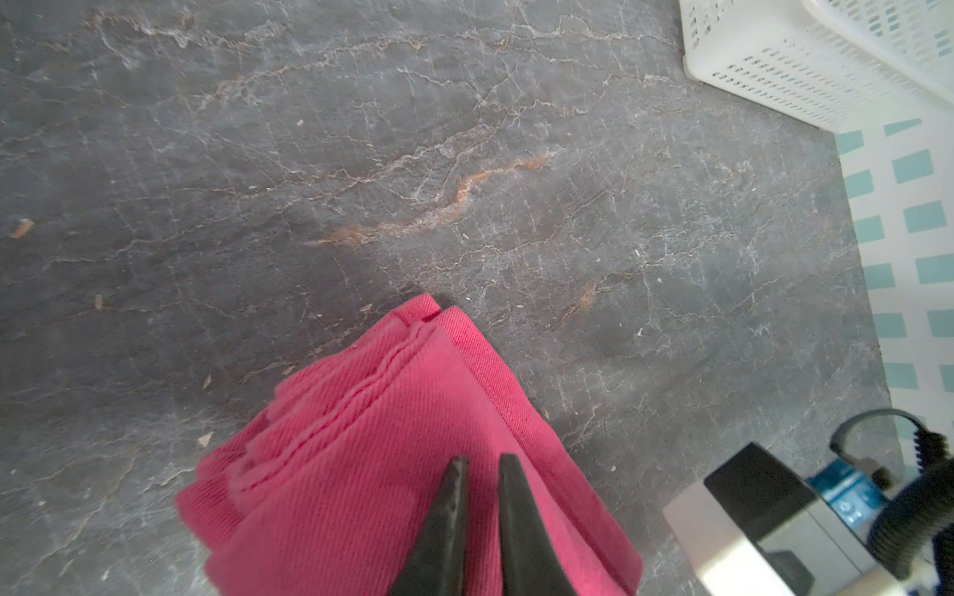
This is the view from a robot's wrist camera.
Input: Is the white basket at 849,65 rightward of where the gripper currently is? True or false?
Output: True.
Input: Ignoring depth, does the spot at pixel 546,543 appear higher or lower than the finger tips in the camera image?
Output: Lower.
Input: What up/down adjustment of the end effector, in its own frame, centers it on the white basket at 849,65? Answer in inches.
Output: 4.7 inches up.
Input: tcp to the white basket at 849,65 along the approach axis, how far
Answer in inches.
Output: Approximately 10.3 inches.
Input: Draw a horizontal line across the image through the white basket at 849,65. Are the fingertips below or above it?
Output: Below.
